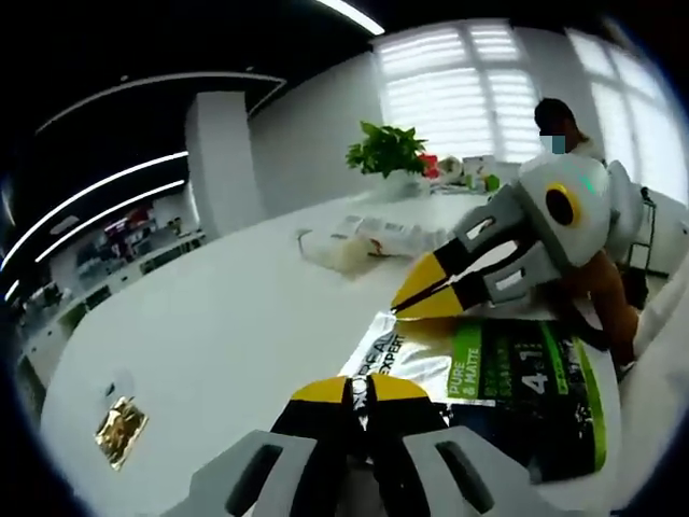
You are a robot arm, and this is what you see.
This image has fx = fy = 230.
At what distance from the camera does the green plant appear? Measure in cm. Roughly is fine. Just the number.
86
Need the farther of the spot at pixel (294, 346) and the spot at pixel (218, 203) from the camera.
spot at pixel (218, 203)
